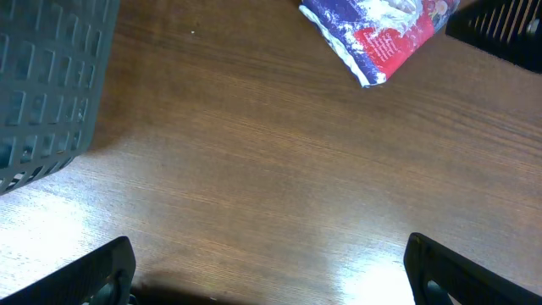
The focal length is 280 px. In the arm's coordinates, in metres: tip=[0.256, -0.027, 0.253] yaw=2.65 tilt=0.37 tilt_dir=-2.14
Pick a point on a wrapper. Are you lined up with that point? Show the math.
Wrapper: at (375, 30)
Where the gripper would land: (265, 162)
Offset right in the image ≈ 0.114 m
Offset up in the image ≈ 0.147 m
Image right, in the arm's axes = (cos(yaw), sin(yaw)) = (cos(2.65), sin(2.65)) = (-0.882, 0.472)
Image up, in the arm's axes = (-sin(yaw), cos(yaw)) = (-0.472, -0.882)
Move = offset right * image right + offset up * image up = 0.114 * (-0.882, 0.472) + 0.147 * (-0.472, -0.882) = (-0.170, -0.076) m
Goal = tip + move = (0.256, -0.027) + (-0.170, -0.076) = (0.086, -0.103) m
Length of the move = sqrt((-0.170)^2 + (-0.076)^2) = 0.186 m
Lined up (within 0.02 m)? 0.186 >= 0.02, so no
